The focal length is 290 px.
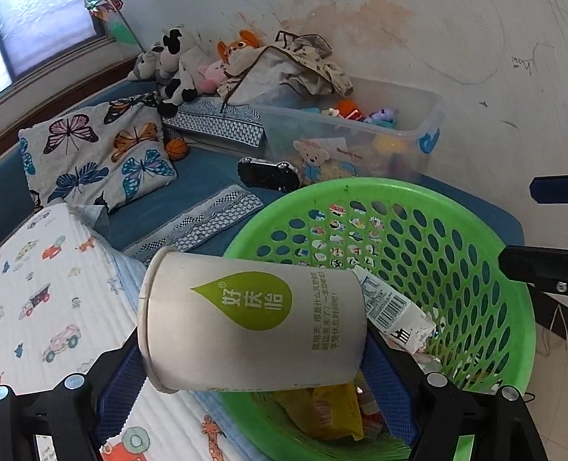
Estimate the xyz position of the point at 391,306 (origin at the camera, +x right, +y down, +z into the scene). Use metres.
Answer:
(0.106, 0.072, 0.260)

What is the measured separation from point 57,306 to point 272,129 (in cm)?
62.6

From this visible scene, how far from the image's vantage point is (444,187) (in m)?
0.739

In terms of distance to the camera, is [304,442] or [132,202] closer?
[304,442]

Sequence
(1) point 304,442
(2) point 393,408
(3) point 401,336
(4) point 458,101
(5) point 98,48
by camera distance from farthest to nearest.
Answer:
(5) point 98,48 > (4) point 458,101 > (3) point 401,336 > (1) point 304,442 > (2) point 393,408

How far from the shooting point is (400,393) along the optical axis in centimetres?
7.0

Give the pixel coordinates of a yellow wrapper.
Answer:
(325,405)

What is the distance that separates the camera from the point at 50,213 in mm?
355

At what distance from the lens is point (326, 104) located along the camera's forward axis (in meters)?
0.827

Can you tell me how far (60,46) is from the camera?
44.49 inches

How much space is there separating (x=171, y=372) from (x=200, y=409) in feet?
0.288

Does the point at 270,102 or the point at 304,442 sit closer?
the point at 304,442

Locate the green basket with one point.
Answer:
(502, 302)

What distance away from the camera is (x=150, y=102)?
3.305 feet

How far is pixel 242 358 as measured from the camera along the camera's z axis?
0.301ft

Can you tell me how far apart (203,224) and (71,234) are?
44.8 centimetres

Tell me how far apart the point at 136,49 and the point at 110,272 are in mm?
1536

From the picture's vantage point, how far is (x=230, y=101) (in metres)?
0.867

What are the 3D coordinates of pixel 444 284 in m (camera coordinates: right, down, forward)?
(0.182, 0.058, 0.285)

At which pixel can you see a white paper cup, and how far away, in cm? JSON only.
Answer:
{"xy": [249, 319], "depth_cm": 9.3}
